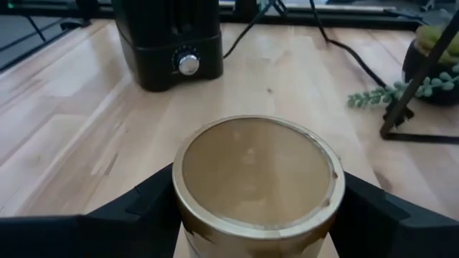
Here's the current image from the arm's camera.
<question>Depth estimate for the gold lid, please. Round it. Say it as you would aloud.</question>
<answer>eleven centimetres</answer>
